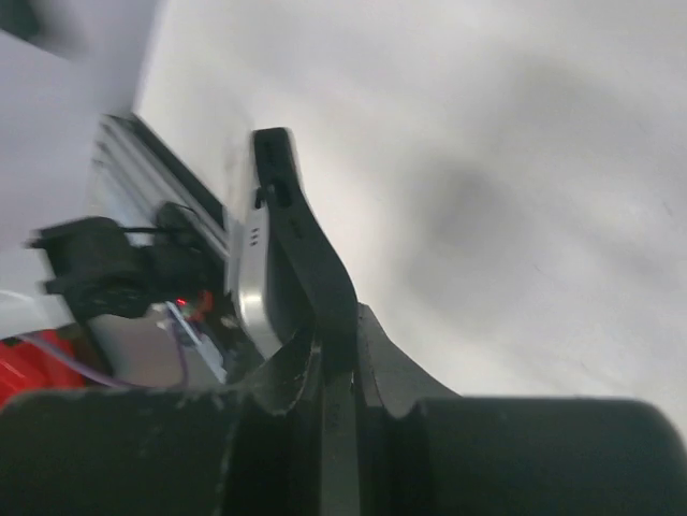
(1) Compute the depth of point (317, 201) in camera coordinates. Give it in cm. Roughly is fine. Reply in plain English.
Solution: 36 cm or so.
(2) What's the depth of point (301, 362) in this frame? Give it in cm. Roughly is fine. Reply in plain English.
Solution: 9 cm, roughly.
(3) Tell me the distance between point (317, 201) and point (473, 364). Give it in cm. Roughly is fine. Reply in plain English.
Solution: That's roughly 18 cm.
(4) How far is point (143, 94) located from point (301, 362)? Give it in cm. Roughly is fine. Reply in plain English.
Solution: Somewhere around 57 cm.
(5) Point (143, 94) — depth? Give it in cm. Roughly is fine. Reply in plain English.
Solution: The camera is 55 cm from point (143, 94).
